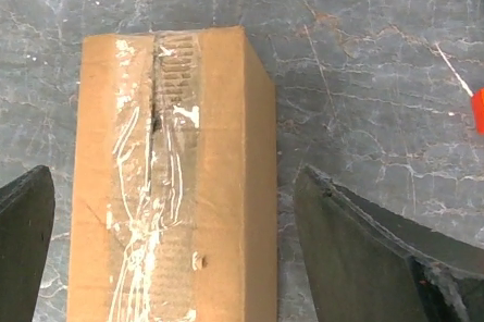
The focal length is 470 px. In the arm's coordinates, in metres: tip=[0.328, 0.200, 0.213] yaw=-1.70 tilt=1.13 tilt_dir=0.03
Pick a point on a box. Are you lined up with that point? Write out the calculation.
Box: pixel (172, 267)
Spot straight below the gripper: (231, 191)
Error right in the image ≈ -0.030 m
Error up in the image ≈ -0.035 m
Image right, in the arm's axes = (cos(yaw), sin(yaw)) = (cos(-1.70), sin(-1.70)) = (-0.129, -0.992)
Image up, in the arm's axes = (-sin(yaw), cos(yaw)) = (0.992, -0.129)
Move = error right * image right + error up * image up = -0.030 * (-0.129, -0.992) + (-0.035) * (0.992, -0.129) = (-0.031, 0.034) m
New position = tip + move = (0.328, 0.200) + (-0.031, 0.034) = (0.297, 0.234) m
Distance to move = sqrt((-0.031)^2 + 0.034^2) = 0.046 m
Lined up (within 0.02 m)? 0.046 >= 0.02, so no
